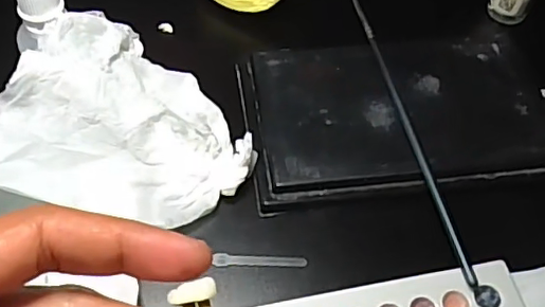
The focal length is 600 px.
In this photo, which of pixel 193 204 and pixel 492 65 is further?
pixel 492 65

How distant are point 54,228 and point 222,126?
0.138 meters

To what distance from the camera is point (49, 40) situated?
0.855 ft

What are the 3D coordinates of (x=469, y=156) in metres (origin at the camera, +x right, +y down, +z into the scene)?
(0.093, 0.001, 0.289)

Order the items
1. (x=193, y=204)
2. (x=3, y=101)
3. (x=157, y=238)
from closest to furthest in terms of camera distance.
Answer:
1. (x=157, y=238)
2. (x=3, y=101)
3. (x=193, y=204)

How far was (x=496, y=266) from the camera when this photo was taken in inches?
10.23

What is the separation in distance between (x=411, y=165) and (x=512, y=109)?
0.217 feet

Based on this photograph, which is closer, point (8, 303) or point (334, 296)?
point (8, 303)

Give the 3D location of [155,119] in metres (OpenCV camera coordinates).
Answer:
(-0.053, -0.015, 0.269)

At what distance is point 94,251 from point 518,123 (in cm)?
22.0

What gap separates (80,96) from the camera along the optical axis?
0.253 m

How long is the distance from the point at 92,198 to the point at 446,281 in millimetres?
152

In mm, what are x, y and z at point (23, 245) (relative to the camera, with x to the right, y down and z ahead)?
(-65, 24, 157)

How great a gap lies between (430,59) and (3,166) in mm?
215

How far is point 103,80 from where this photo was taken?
256mm

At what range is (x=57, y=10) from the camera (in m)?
0.263

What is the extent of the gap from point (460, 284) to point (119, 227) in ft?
0.495

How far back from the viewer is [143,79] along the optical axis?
0.949 ft

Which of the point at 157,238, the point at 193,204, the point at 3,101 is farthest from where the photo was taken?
the point at 193,204

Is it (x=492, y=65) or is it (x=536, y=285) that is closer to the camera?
(x=536, y=285)

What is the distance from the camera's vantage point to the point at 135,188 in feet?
0.878

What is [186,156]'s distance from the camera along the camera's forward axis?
0.278 m

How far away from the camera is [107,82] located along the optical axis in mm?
257
